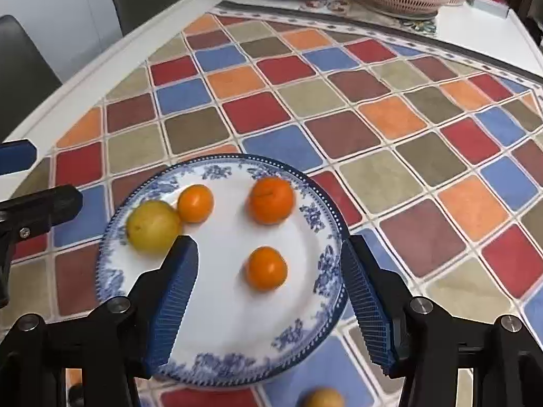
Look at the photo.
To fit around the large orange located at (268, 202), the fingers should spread four centimetres.
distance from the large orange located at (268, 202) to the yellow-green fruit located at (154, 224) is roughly ten centimetres
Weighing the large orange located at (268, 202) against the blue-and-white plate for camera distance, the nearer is the blue-and-white plate.
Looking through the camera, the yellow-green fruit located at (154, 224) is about twenty-four centimetres away.
